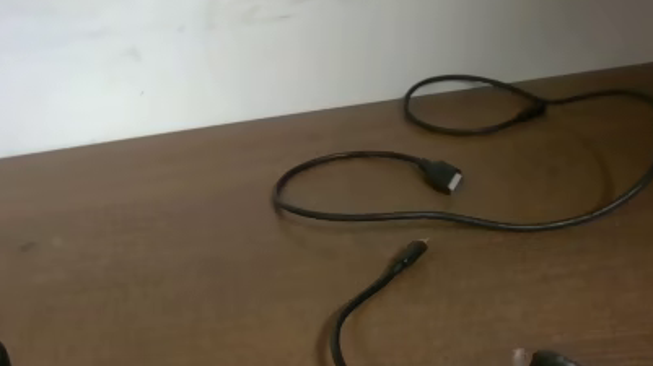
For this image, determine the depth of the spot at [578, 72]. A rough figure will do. around 67 cm
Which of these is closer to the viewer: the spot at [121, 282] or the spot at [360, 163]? the spot at [121, 282]
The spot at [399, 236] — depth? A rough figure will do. around 41 cm
